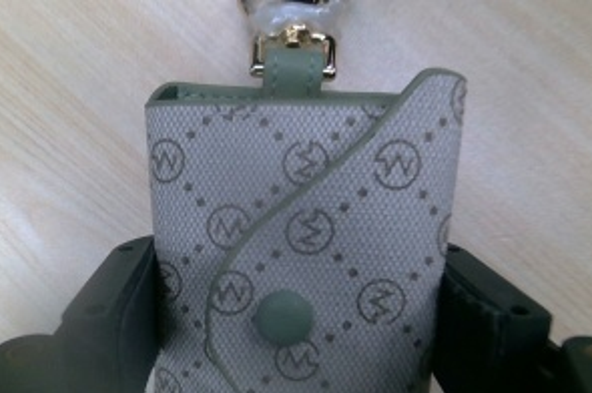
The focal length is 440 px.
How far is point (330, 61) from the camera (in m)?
0.102
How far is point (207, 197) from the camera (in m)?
0.078
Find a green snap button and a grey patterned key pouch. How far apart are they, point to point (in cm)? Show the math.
Green snap button: at (283, 319), depth: about 7.7 cm
Grey patterned key pouch: at (302, 201), depth: about 7.4 cm
Difference in the image plane: about 2.1 cm
Depth difference = 7.7 - 7.4 = 0.3 cm
Straight-line distance = sqrt(difference in the image plane^2 + depth difference^2) = sqrt(2.1^2 + 0.3^2) = 2.1 cm
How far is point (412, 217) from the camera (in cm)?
7.4
